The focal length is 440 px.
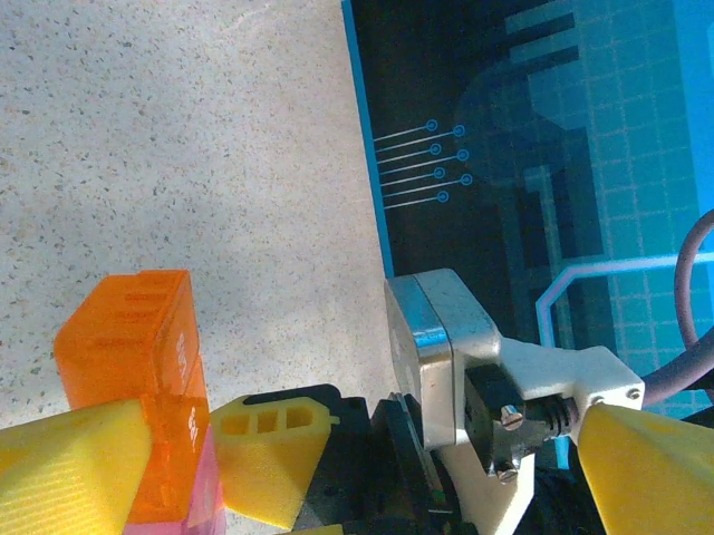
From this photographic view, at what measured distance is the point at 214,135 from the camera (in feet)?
1.139

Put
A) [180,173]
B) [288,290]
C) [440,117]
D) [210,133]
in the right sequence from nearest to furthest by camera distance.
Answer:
[180,173] → [210,133] → [288,290] → [440,117]

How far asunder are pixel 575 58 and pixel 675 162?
18.6 cm

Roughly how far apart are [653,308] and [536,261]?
0.157 m

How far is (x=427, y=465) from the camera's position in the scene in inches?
5.91

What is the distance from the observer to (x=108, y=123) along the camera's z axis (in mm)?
261

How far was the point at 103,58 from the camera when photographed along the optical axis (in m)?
0.263

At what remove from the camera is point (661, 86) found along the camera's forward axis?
539mm

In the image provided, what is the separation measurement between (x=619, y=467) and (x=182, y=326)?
4.08 inches

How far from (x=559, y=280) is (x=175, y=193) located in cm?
51.7

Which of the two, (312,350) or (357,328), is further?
(357,328)

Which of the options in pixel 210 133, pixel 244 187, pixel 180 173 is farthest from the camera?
pixel 244 187

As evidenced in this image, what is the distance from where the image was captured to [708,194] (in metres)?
0.529

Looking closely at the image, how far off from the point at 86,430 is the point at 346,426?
98 mm

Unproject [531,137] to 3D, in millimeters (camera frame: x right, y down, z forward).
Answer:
(245, -181, 605)

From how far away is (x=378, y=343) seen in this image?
59.1 cm

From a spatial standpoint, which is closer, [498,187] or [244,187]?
[244,187]

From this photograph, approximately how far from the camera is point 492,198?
24.96 inches

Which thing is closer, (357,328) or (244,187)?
(244,187)

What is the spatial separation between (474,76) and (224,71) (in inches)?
15.76

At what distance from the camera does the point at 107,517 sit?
0.266 feet

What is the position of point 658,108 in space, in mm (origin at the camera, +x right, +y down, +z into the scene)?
(381, -200, 542)

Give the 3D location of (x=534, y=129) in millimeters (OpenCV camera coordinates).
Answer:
(249, -192, 603)
